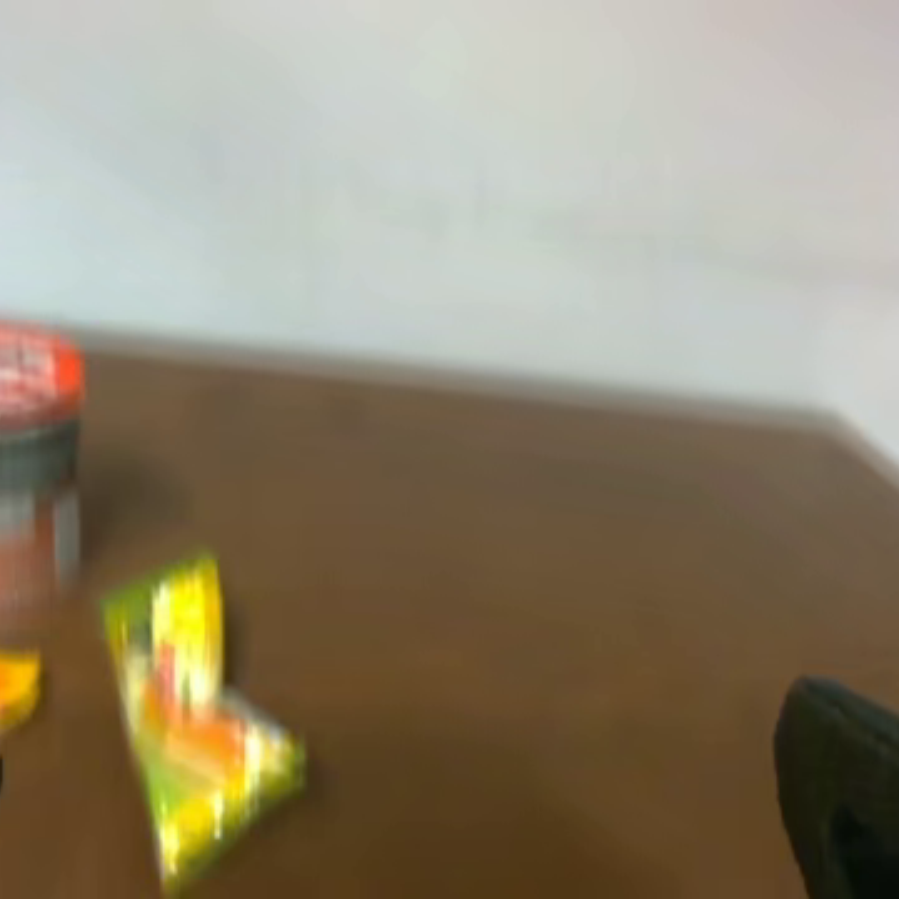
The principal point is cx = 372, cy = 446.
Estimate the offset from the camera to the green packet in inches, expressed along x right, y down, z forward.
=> (-2.1, 4.1, 10.8)
